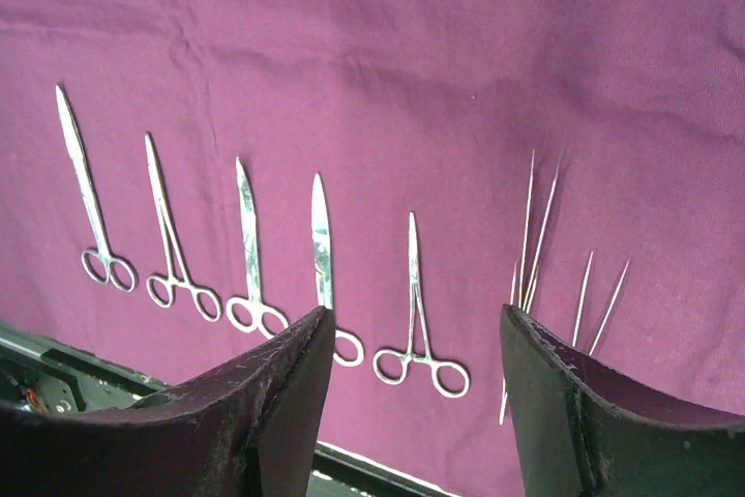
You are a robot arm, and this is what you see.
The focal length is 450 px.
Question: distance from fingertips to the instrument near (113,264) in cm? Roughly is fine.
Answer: 32

